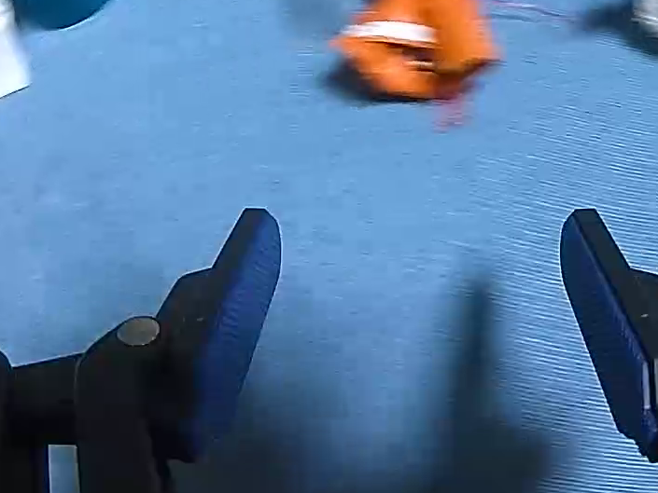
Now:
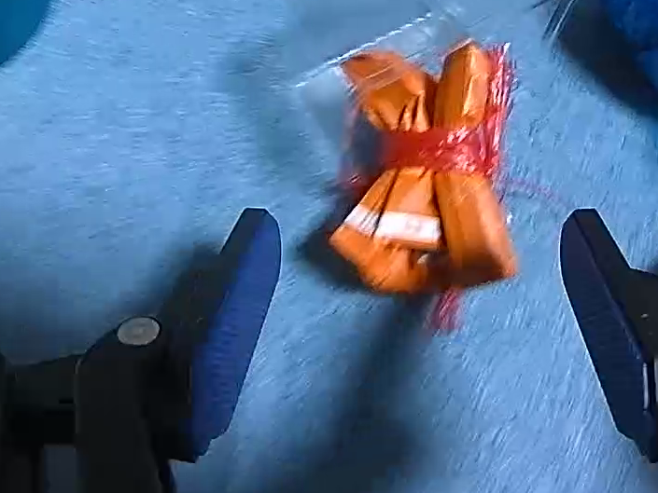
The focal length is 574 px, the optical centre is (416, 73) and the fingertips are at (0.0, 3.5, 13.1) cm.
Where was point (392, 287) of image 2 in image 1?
[397, 89]
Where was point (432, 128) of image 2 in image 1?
out of view
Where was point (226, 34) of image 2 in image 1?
out of view
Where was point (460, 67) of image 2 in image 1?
out of view
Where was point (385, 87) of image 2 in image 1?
out of view
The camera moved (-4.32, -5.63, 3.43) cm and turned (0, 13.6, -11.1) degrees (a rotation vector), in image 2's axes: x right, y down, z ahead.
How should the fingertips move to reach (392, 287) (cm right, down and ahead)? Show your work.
In image 1: (397, 89)
Lens distortion: small
Corrected for the turn = (397, 89) rotated by (0, -13.6, 11.1) degrees = (255, 72)
Disparity in y = 72 - 287 = -215 px
Pixels from centre = 72 - 73 = -1 px
Depth = (focal length * move down - pixels from centre * move ahead) / disparity = (574 * (-5.63) - (-1) * 3.43) / (-215) = (-3231.62 - (-3.43)) / (-215) = -3228.19 / (-215) = 15.0 cm
Right of the camera ≈ -0.7 cm
Down from the camera ≈ 5.9 cm
From the fingertips = (right, down, depth) - fingertips = (-0.7, 5.9, 15.0) - (0.0, 3.5, 13.1) = (-0.7, 2.4, 1.9) cm
Would the fingertips close on that exact spot? no
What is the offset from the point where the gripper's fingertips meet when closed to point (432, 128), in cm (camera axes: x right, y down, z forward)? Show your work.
In image 1: out of view, so can't triangulate
Depth by eye ≈ 15.1 cm
Right of the camera = (x - centre x) * depth / focal length = (432 - 416) * 15.1 / 574 = 0.4 cm
Down from the camera = (y - centre y) * depth / focal length = (128 - 73) * 15.1 / 574 = 1.4 cm
From the fingertips = (right, down, depth) - fingertips = (0.4, 1.4, 15.1) - (0.0, 3.5, 13.1) = (0.4, -2.1, 2.0) cm
Would the fingertips close on that exact spot? no
